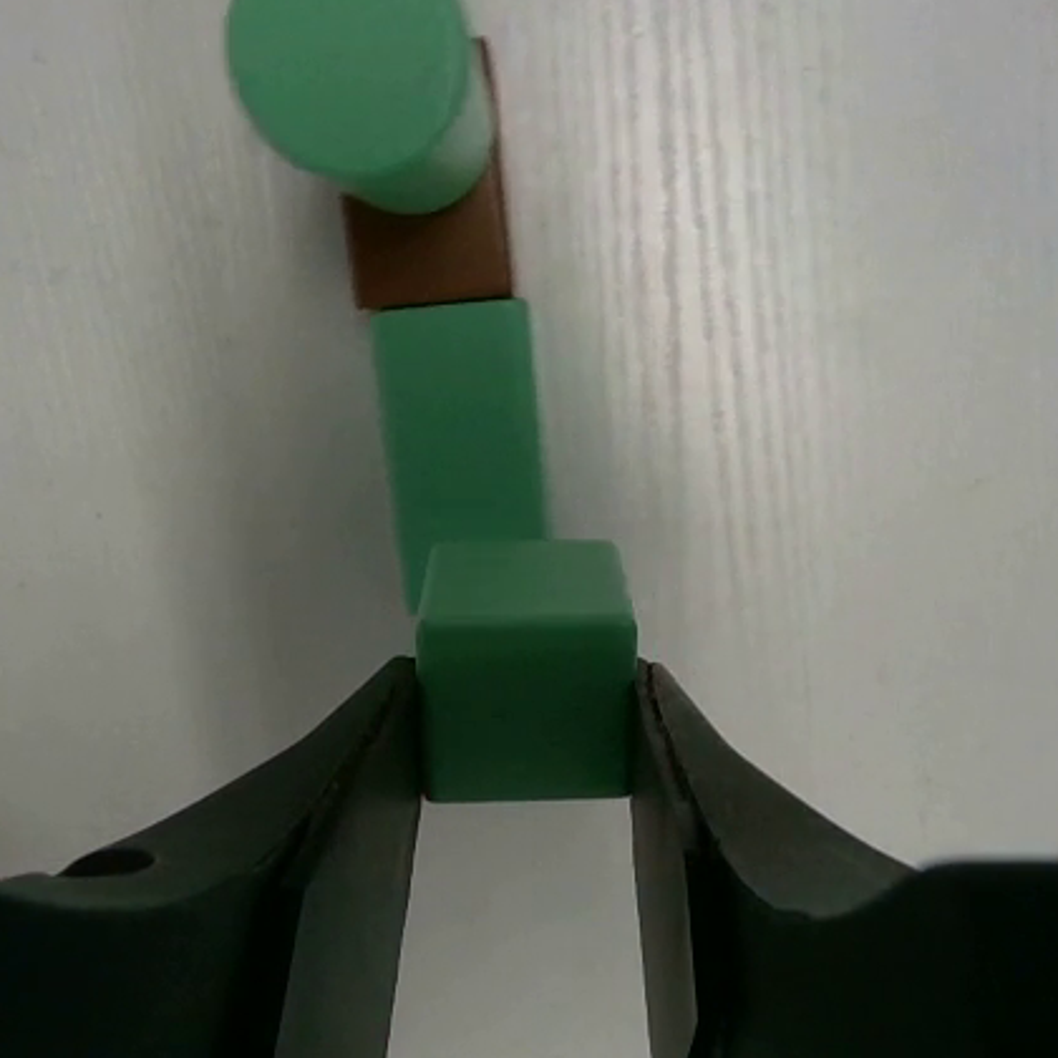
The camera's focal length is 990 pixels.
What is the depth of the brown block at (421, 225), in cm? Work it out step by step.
Physical size ≈ 2.8 cm
Endpoints: (348, 233), (503, 217)
Apparent size = √((503 - 348)² + (233 - 217)²) = 156 px
Depth = focal length × physical size / apparent size = 990 × 2.8 / 156 = 17.8 cm
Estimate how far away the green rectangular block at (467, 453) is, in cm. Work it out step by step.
Physical size ≈ 2.9 cm
Endpoints: (388, 461), (541, 447)
Apparent size = √((541 - 388)² + (461 - 447)²) = 154 px
Depth = focal length × physical size / apparent size = 990 × 2.9 / 154 = 18.6 cm
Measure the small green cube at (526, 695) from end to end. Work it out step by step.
Physical size ≈ 3.9 cm
Endpoints: (526, 542), (526, 799)
Apparent size = 799 - 542 = 257 px
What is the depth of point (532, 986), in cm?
25.7
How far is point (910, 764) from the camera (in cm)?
24.3
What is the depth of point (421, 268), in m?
0.180
